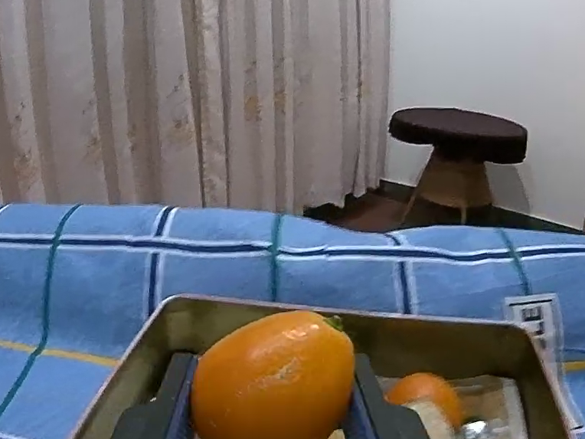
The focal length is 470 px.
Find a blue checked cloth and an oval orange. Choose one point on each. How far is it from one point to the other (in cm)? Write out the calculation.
Blue checked cloth: at (15, 307), depth ≈ 29.5 cm
Oval orange: at (270, 390), depth ≈ 9.0 cm
Gap in the image plane ≈ 17.6 cm
Depth gap = 29.5 − 9.0 = 20.5 cm
Distance = √(gap in the image plane² + depth gap²) = √(17.6² + 20.5²) = 27.0 cm
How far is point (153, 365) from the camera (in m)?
0.238
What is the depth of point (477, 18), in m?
1.948
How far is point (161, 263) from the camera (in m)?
0.290
